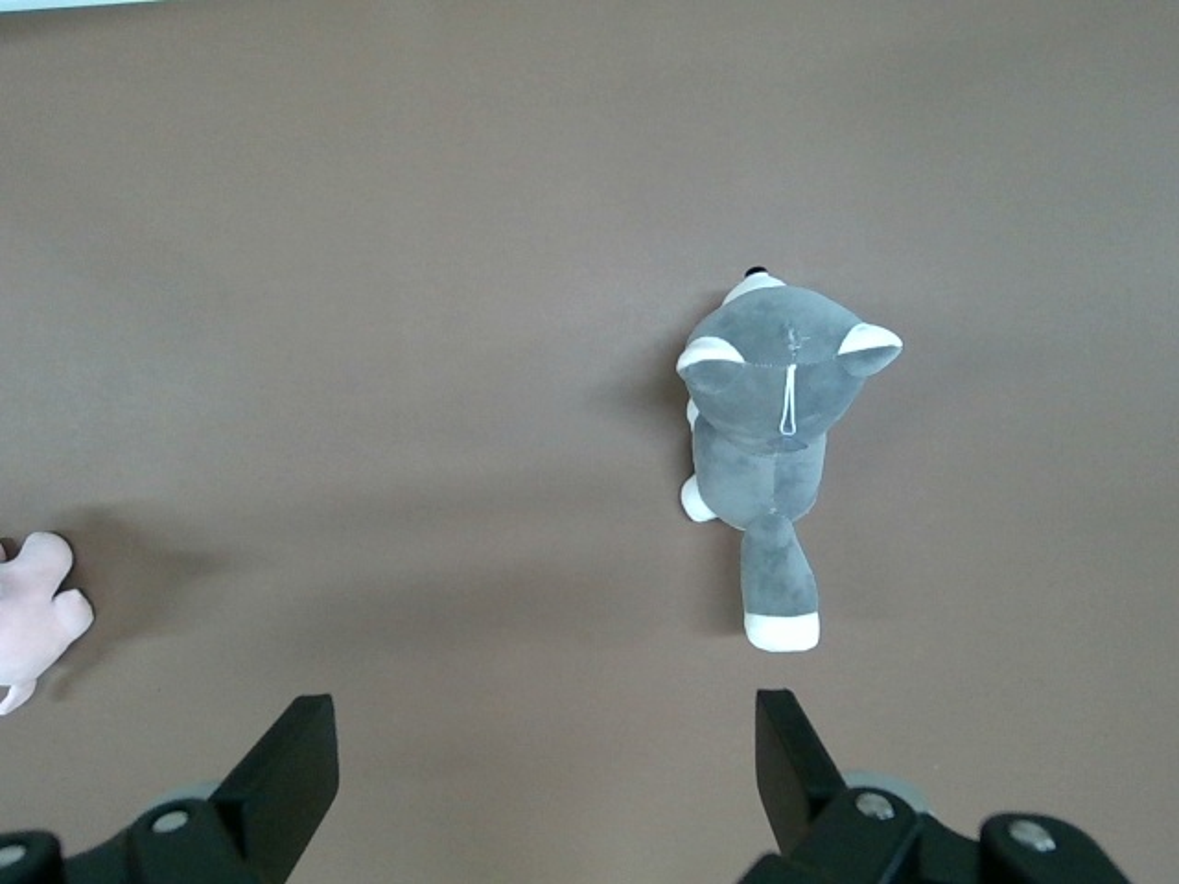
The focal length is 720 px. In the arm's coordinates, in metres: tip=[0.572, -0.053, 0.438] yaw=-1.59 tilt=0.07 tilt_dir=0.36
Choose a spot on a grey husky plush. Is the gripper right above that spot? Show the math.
Grey husky plush: at (776, 363)
Spot straight below the gripper: (589, 487)
Error right in the picture ≈ 0.121 m
Error up in the picture ≈ 0.093 m
Picture right, in the arm's axes = (cos(yaw), sin(yaw)) = (cos(-1.59), sin(-1.59)) = (-0.019, -1.000)
Picture up, in the arm's axes = (-sin(yaw), cos(yaw)) = (1.000, -0.019)
Move = error right × picture right + error up × picture up = 0.121 × (-0.019, -1.000) + 0.093 × (1.000, -0.019) = (0.091, -0.123) m
Goal = tip + move = (0.572, -0.053) + (0.091, -0.123) = (0.663, -0.176) m
Distance to move = √(0.091² + (-0.123)²) = 0.153 m
Lined up (within 0.02 m)? 0.153 ≥ 0.02, so no
